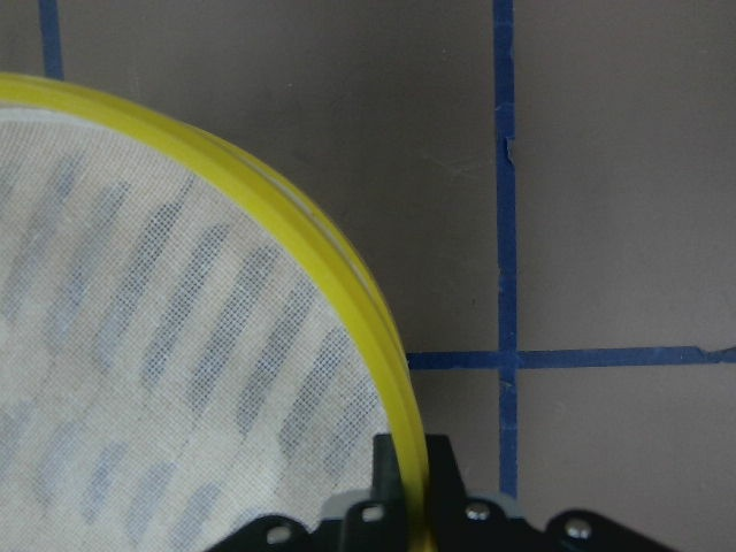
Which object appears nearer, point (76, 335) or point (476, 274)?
point (76, 335)

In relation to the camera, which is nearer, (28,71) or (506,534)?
(506,534)

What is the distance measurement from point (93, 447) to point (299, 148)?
0.579ft

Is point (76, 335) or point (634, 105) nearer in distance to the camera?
point (76, 335)

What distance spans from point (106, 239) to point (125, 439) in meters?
0.062

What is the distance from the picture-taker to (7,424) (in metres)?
0.165

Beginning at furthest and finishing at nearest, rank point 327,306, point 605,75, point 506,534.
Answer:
point 605,75 → point 327,306 → point 506,534

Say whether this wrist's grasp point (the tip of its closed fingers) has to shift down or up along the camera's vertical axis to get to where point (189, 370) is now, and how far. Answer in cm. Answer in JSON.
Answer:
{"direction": "up", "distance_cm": 2.9}

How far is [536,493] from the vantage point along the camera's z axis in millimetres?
304

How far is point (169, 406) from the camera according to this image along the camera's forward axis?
162 mm

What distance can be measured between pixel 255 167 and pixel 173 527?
117mm

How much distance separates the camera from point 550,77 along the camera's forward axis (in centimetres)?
27.5

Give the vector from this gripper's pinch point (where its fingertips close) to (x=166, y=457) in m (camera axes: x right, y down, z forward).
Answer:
(-0.074, -0.002, 0.004)

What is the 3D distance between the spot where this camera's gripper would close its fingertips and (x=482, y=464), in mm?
159

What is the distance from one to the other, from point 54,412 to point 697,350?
303mm

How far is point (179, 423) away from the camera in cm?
16.2

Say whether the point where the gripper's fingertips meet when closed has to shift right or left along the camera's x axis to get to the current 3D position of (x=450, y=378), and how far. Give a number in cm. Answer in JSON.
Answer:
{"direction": "right", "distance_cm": 3.3}

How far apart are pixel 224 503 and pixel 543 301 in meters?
0.195

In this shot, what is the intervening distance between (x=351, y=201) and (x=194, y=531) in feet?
0.574

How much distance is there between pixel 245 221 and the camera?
0.491ft

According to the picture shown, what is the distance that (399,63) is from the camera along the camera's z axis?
27.7 centimetres

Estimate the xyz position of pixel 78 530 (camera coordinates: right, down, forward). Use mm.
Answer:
(-93, 81, 170)

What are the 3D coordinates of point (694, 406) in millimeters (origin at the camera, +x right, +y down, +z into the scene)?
(179, 72, 294)

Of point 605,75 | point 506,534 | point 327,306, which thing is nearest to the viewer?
point 506,534

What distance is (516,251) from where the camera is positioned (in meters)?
0.287

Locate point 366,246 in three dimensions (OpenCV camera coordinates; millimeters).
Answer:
(-2, -16, 289)

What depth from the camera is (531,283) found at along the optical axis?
0.289 m
